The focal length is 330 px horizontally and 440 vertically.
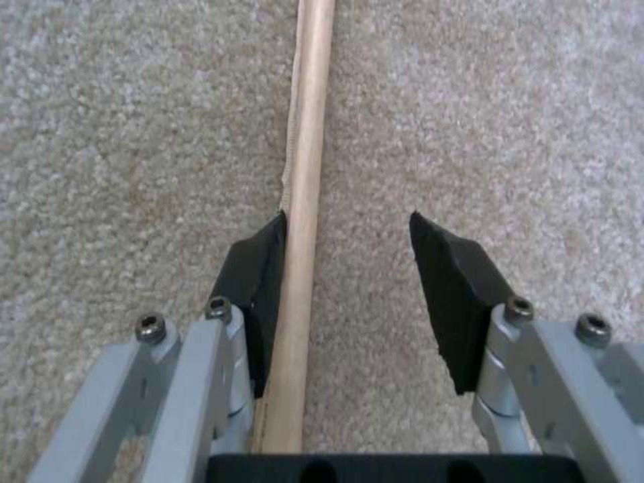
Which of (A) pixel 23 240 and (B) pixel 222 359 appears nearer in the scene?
(B) pixel 222 359

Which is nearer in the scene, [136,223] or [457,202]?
[136,223]

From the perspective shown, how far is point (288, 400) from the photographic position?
0.11 m

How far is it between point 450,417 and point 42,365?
154 mm

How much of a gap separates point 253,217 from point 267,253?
0.128 feet

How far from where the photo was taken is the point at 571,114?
0.18m

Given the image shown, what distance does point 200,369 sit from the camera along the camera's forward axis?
6.3 centimetres

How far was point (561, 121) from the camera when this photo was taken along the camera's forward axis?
17.5cm

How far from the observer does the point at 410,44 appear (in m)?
0.17

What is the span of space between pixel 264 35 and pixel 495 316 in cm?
13.5

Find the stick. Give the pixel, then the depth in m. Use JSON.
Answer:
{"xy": [302, 202], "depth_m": 0.127}

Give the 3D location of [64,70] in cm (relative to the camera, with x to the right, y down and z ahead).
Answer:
(-10.6, -5.3, 13.4)

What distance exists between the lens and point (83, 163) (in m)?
0.13

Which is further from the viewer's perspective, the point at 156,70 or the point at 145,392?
the point at 156,70

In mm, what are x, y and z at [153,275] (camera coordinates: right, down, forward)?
(-64, 10, 124)

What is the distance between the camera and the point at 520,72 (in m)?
0.18

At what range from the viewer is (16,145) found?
125 millimetres
